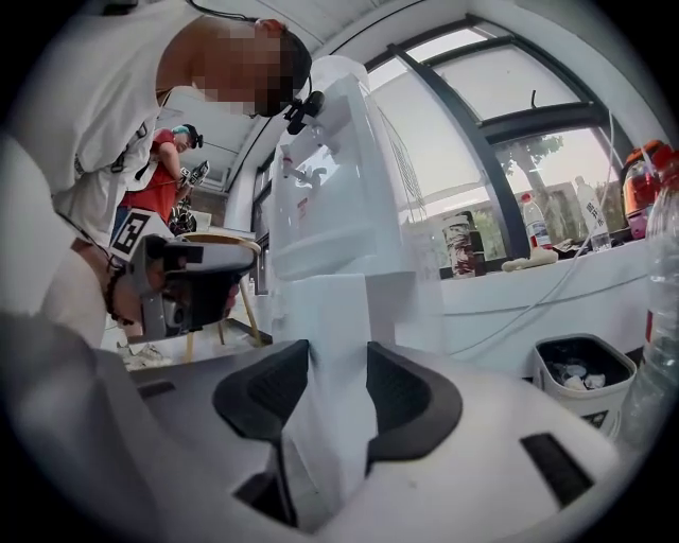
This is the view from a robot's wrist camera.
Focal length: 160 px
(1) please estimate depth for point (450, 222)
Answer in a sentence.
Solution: Along the camera's viewing axis, point (450, 222) is 16.2 in out.
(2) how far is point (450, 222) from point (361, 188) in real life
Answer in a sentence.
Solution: Taking depth into account, point (361, 188) and point (450, 222) are 14.1 in apart.
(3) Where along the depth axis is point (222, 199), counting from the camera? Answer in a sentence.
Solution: Seen from the camera, point (222, 199) lies at a depth of 107.9 in.
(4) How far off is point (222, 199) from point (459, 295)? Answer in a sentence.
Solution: distance from point (459, 295) to point (222, 199) is roughly 155.2 in
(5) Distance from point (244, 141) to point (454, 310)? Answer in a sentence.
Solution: The straight-line distance between point (454, 310) and point (244, 141) is 131.4 in.
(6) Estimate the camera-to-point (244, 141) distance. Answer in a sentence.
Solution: From the viewpoint of this photo, point (244, 141) is 78.8 in away.
